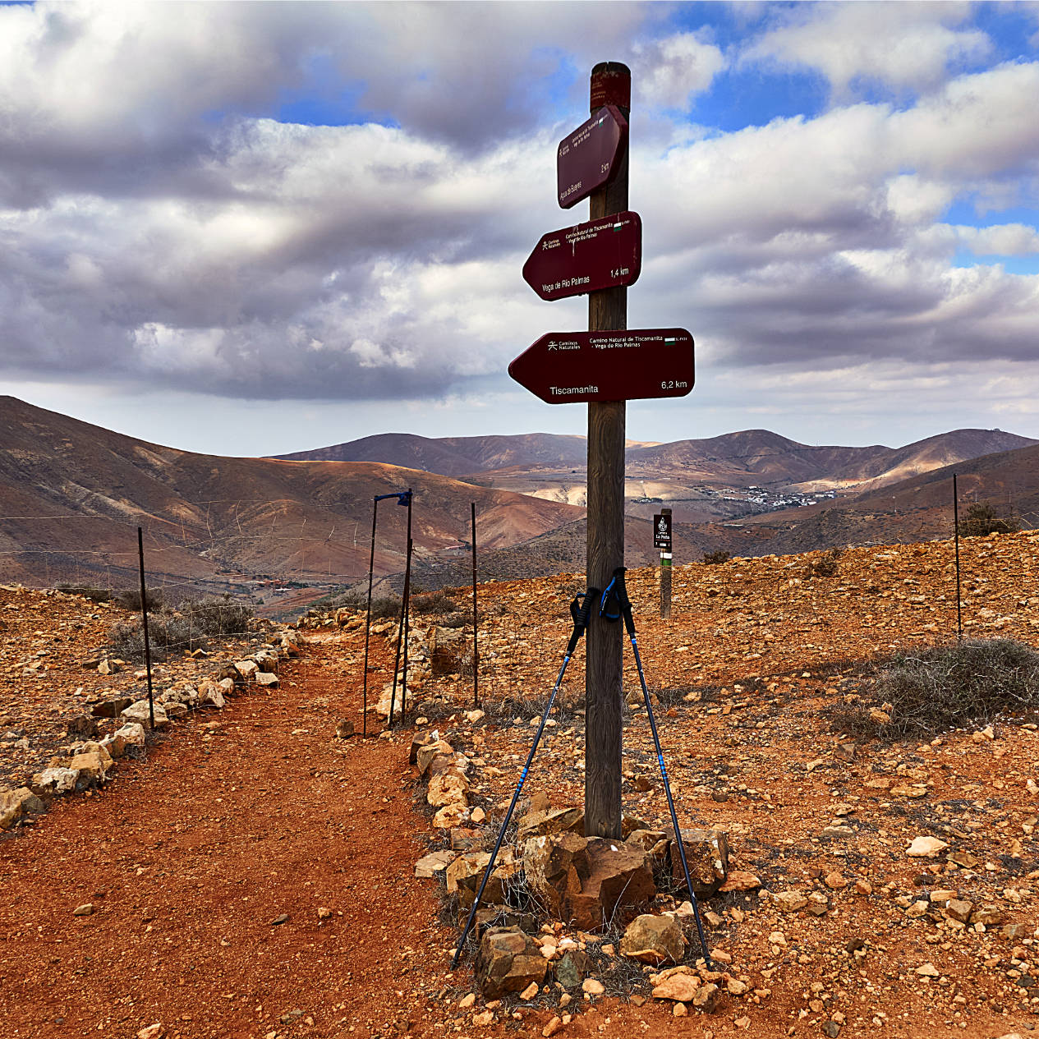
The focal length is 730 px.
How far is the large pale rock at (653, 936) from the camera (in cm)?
345.5
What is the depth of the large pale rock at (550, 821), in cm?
425.4
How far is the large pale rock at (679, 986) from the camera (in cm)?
320.7
